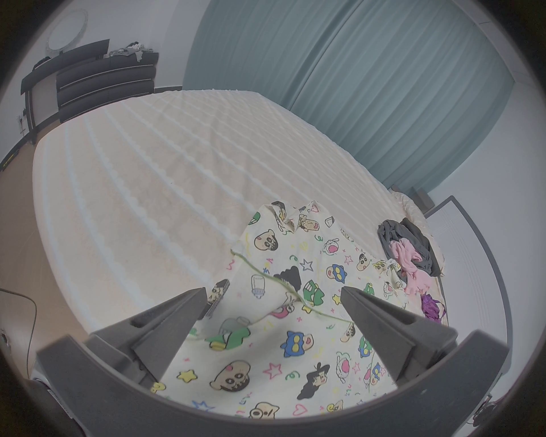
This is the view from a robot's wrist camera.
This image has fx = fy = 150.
Prompt: Pixel <268, 270> is less than 0.1 m from camera, true?
1. Yes
2. No
Response: 2

Prompt: Compute the depth of pixel <235, 152> in camera coordinates.
1. 0.177 m
2. 0.373 m
Response: 2

Prompt: Work out which of pixel <288, 305> and pixel <244, 170> is closer to the camera.
1. pixel <244, 170>
2. pixel <288, 305>
Response: 2

Prompt: How far from the camera would you say pixel <341, 94> is?
1. 1.003 m
2. 0.114 m
3. 0.486 m
4. 0.236 m
Response: 1

Prompt: hey which is further back, pixel <365, 112> or pixel <139, 222>
1. pixel <365, 112>
2. pixel <139, 222>
Response: 1

Prompt: Compute the norm of the vector from pixel <244, 170> to pixel <341, 94>.
1. 1.381 m
2. 0.740 m
Response: 1

Prompt: Compute the norm of the vector from pixel <365, 112> to pixel <139, 222>.
1. 3.021 m
2. 1.649 m
3. 5.534 m
Response: 2

